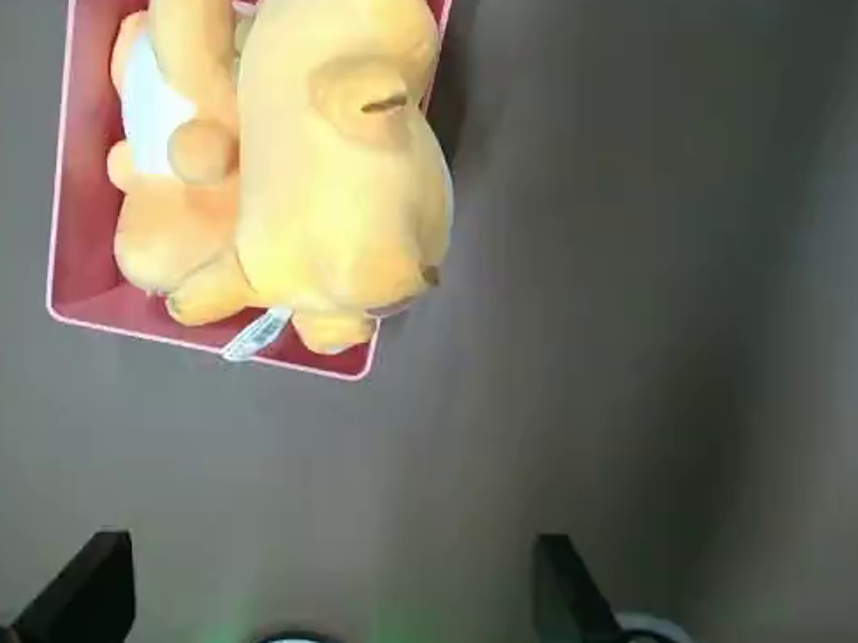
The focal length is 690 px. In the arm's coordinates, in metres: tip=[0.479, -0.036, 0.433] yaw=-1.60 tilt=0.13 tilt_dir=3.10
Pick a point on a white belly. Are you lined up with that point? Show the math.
White belly: pixel (153, 108)
Going straight down, the gripper lands at: (365, 321)
Error right in the picture ≈ -0.139 m
Error up in the picture ≈ 0.114 m
Picture right, in the arm's axes = (cos(yaw), sin(yaw)) = (cos(-1.60), sin(-1.60)) = (-0.029, -1.000)
Picture up, in the arm's axes = (-sin(yaw), cos(yaw)) = (1.000, -0.029)
Move = error right × picture right + error up × picture up = -0.139 × (-0.029, -1.000) + 0.114 × (1.000, -0.029) = (0.118, 0.136) m
New position = tip + move = (0.479, -0.036) + (0.118, 0.136) = (0.597, 0.100) m
Distance to move = √(0.118² + 0.136²) = 0.180 m
Lined up (within 0.02 m)? 0.180 ≥ 0.02, so no
